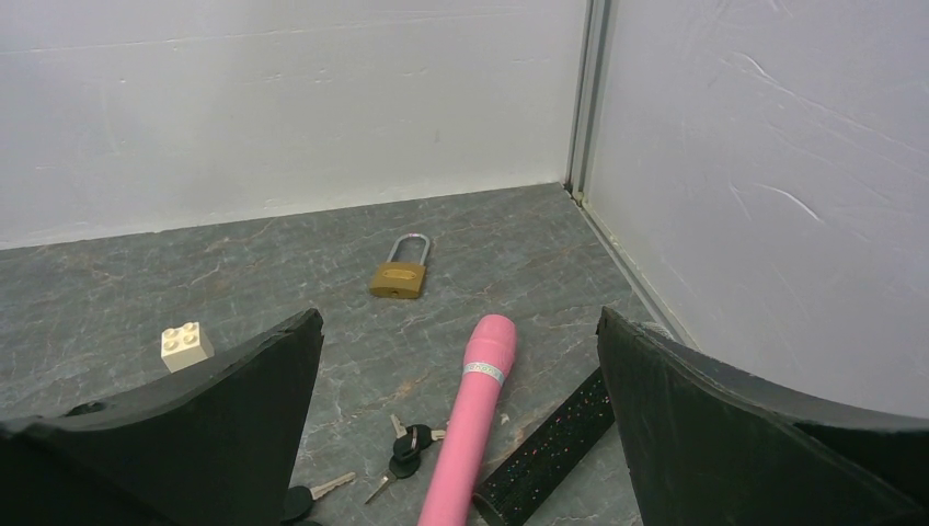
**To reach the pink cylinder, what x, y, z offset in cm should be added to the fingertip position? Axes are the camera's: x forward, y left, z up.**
[22.3, -0.8, -10.6]

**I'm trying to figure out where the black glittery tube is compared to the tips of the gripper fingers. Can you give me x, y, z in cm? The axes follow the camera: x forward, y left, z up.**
[20.3, -6.6, -11.7]

